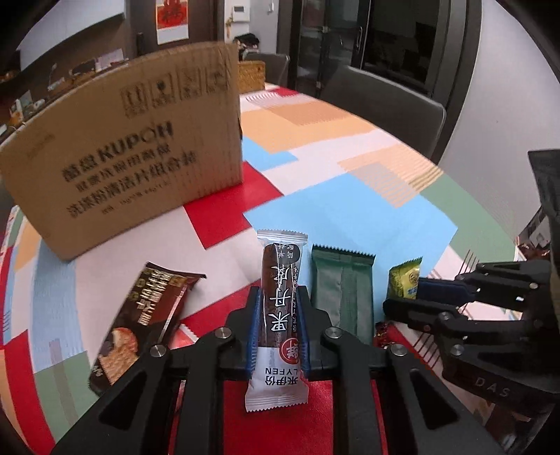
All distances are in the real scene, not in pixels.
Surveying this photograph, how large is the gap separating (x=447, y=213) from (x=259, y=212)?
253mm

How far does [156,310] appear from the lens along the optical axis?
11.8 centimetres

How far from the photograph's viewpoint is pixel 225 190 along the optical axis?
8.76 inches

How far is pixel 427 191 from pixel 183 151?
1.025 feet

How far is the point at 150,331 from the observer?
10.8 centimetres

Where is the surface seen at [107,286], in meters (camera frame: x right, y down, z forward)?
(-0.152, 0.043, 0.145)

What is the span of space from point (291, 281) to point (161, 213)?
154 mm

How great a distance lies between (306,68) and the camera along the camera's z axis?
1.400m

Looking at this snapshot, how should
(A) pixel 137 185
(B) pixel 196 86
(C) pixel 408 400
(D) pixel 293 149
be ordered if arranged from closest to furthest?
(C) pixel 408 400, (B) pixel 196 86, (A) pixel 137 185, (D) pixel 293 149

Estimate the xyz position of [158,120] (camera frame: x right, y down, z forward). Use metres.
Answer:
(-0.091, -0.090, 0.127)

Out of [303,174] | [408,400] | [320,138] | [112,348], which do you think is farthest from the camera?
[320,138]

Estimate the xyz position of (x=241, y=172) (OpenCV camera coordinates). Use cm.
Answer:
(-3.8, -6.9, 21.8)

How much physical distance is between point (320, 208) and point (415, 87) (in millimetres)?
3176

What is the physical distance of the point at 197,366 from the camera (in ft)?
0.201

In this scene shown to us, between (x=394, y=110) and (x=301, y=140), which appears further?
(x=394, y=110)

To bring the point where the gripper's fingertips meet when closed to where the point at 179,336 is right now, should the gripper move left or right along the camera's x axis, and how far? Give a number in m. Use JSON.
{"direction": "left", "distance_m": 0.066}

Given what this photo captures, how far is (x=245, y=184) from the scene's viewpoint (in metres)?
0.231

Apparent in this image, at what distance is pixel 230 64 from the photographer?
0.122 meters

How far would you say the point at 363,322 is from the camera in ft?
0.418

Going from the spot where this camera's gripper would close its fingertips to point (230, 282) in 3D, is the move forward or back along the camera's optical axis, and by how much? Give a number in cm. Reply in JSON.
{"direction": "forward", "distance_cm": 2.8}

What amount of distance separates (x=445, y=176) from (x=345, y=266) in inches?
12.55

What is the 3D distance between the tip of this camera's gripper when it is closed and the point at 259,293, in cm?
1.6

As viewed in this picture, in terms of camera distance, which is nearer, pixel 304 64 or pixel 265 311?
pixel 265 311

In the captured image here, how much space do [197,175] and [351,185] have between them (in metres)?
0.174

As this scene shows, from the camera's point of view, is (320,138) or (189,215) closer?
(189,215)

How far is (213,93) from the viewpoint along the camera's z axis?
0.135m

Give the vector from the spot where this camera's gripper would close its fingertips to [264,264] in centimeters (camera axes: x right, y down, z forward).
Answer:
(-0.8, -1.8, 0.1)
